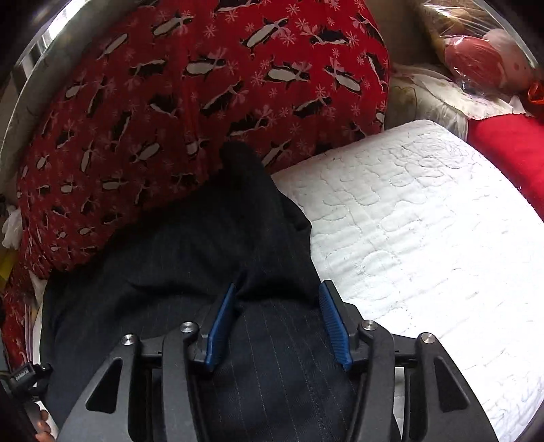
Determine the distance from the red penguin-print cushion at [190, 88] to the white quilted bed at [425, 238]. [mm] Roughly is fine. Spell it out.
three hundred thirty millimetres
Would you say pixel [405, 327] lies more than 60 millimetres from where the camera is? Answer yes or no.
yes
Which has the larger distance to the camera, pixel [368, 306] or pixel [184, 109]?
pixel [184, 109]
Depth reading at the white quilted bed at [425, 238] in mm? Roughly is fine. Spell it out.
one hundred seventy-four millimetres
Does pixel [254, 122] or the red penguin-print cushion at [190, 88] sit farther from the camera?
pixel [254, 122]
